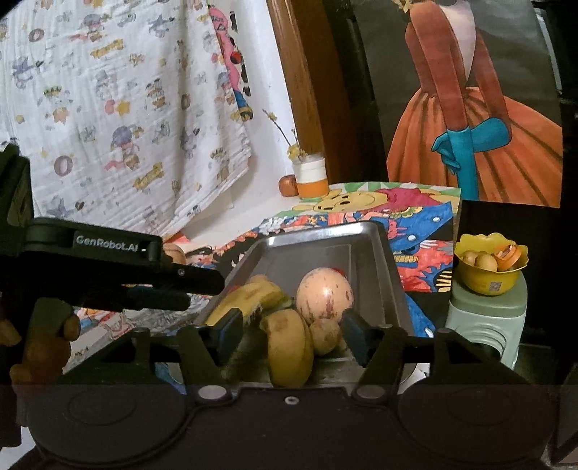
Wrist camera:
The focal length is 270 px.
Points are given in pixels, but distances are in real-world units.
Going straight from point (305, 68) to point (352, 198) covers 14.8in.
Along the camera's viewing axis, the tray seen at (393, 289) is 9.1in out.
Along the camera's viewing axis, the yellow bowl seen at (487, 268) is 19.9in out.
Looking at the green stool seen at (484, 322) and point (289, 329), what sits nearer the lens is point (289, 329).
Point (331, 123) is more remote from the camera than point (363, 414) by 25.7in.
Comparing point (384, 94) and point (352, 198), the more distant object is point (384, 94).
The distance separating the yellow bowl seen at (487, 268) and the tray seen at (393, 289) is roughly 17.9in.
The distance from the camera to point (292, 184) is 27.6in.
